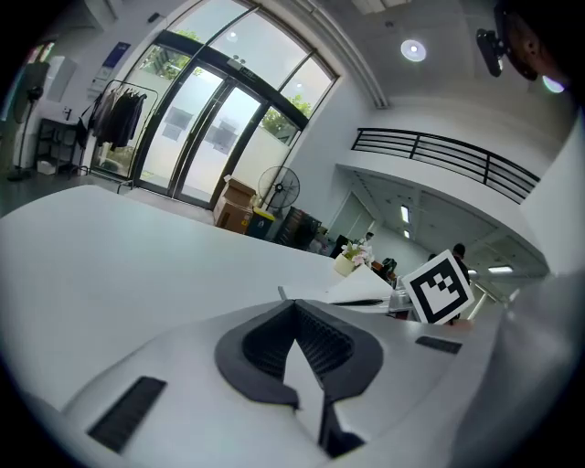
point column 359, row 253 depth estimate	2.0 feet
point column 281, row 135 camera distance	8.6 feet
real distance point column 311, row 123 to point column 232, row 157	6.0 feet
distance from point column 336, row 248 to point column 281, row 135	12.5 feet
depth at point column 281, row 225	9.9 feet
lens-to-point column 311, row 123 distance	8.4 feet
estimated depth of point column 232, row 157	7.5 feet
